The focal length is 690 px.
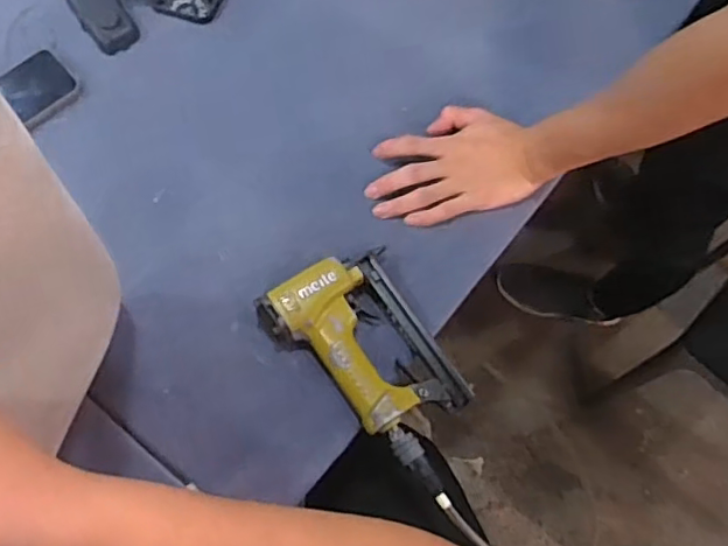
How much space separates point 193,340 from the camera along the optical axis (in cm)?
68.5

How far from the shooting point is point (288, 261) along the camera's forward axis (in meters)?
0.718

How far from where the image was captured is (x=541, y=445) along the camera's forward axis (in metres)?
1.457

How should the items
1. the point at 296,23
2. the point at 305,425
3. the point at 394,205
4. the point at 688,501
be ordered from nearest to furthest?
the point at 305,425, the point at 394,205, the point at 296,23, the point at 688,501

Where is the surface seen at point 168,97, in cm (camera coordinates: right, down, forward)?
(-22.9, -20.3, 80.3)

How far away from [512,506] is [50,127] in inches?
44.03

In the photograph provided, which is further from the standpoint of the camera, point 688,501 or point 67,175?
point 688,501

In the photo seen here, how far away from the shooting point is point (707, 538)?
1388 millimetres

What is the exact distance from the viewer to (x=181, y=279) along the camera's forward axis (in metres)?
0.707

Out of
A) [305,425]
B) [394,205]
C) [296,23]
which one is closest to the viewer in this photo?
[305,425]

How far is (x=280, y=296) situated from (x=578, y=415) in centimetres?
102.0

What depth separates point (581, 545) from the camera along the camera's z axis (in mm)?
1373

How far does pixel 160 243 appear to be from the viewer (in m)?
0.724

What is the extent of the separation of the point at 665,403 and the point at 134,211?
1.174m

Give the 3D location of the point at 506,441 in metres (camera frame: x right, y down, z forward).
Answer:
(0.300, 0.360, 1.459)

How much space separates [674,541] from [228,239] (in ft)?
3.807

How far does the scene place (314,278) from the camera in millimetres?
668

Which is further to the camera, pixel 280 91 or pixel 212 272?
pixel 280 91

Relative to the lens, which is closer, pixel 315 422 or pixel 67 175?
pixel 315 422

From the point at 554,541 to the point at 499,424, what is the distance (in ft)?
0.836

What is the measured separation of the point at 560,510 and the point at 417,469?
90.8 centimetres

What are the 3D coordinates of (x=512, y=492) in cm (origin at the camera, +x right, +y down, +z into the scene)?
(30.5, 45.7, 141.9)

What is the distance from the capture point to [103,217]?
0.730 metres
